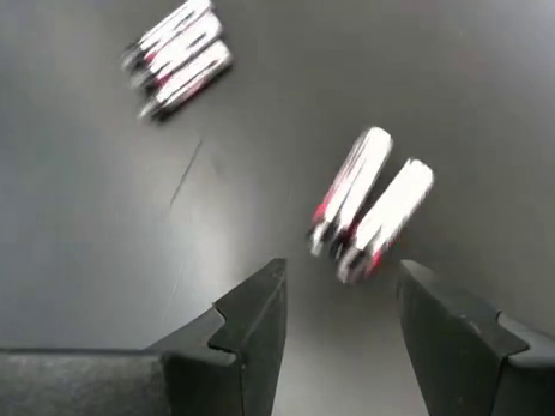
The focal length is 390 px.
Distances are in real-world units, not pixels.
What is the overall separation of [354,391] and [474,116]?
0.414 feet

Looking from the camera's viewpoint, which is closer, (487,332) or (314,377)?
(487,332)

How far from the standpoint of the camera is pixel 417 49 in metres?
0.166

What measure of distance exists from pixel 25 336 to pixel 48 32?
0.139m

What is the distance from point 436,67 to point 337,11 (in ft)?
0.168

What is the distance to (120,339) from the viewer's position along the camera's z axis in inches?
6.73

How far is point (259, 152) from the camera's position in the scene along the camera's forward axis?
0.171 meters

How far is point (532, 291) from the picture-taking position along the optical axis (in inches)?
5.91

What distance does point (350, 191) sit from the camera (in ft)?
0.507

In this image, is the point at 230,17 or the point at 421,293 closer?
the point at 421,293

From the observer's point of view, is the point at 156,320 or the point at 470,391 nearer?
the point at 470,391

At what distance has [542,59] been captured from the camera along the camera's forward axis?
159mm

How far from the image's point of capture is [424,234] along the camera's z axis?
0.158 m

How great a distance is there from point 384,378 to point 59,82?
0.196m

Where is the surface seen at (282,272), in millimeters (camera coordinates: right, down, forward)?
(1, 16, 95)

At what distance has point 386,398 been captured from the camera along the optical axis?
15.4cm

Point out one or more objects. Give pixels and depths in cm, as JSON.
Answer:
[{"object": "white batteries", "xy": [394, 209], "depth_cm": 15.3}]

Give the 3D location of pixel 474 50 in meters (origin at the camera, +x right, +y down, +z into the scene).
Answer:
(0.086, -0.069, 0.163)
